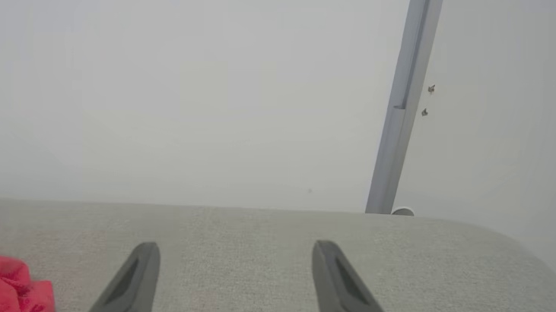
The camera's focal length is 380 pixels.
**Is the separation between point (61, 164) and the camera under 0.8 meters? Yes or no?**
yes

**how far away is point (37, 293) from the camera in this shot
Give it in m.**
about 0.256 meters

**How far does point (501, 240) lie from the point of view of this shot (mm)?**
about 459 millimeters

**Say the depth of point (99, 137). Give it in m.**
about 0.582 meters

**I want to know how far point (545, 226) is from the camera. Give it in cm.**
about 79.5 centimeters

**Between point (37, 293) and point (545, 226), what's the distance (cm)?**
about 88.9 centimeters

